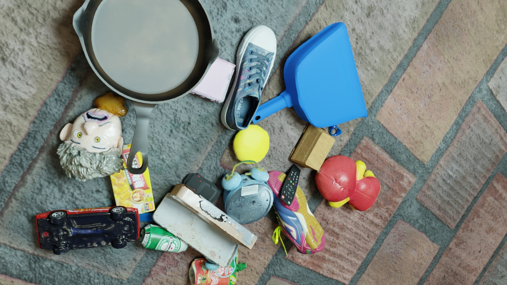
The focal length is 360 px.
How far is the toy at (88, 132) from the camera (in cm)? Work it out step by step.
Opposite edges: (103, 94), (103, 176)
True span ~ 15.2 cm
Span in the image = 176 - 94 = 82 px
Distance = focal length * true span / span in the image = 360 * 15.2 / 82 = 66.7 cm
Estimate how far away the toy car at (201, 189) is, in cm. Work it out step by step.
Opposite edges: (185, 176), (218, 197)
True span ~ 8.7 cm
Span in the image = sqrt((218 - 185)**2 + (197 - 176)**2) = 39 px
Distance = focal length * true span / span in the image = 360 * 8.7 / 39 = 80.3 cm
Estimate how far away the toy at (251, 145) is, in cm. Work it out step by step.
Opposite edges: (256, 124), (256, 162)
True span ~ 8.7 cm
Span in the image = 162 - 124 = 38 px
Distance = focal length * true span / span in the image = 360 * 8.7 / 38 = 82.4 cm
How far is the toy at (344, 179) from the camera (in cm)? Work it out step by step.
Opposite edges: (316, 183), (380, 183)
True span ~ 17.2 cm
Span in the image = 380 - 316 = 64 px
Distance = focal length * true span / span in the image = 360 * 17.2 / 64 = 96.8 cm
